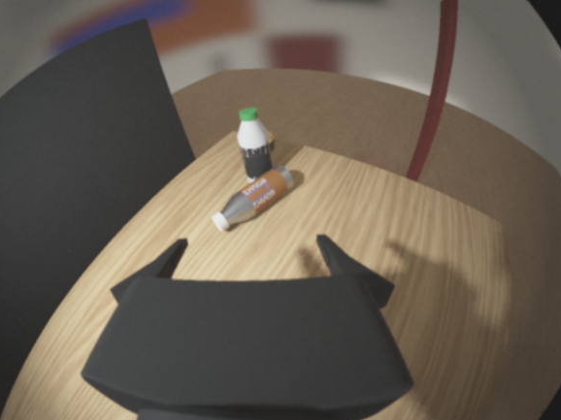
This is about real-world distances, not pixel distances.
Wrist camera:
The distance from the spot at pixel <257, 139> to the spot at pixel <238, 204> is 5 in.
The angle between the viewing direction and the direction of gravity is 41°.
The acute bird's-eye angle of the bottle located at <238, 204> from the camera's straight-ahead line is 51°.
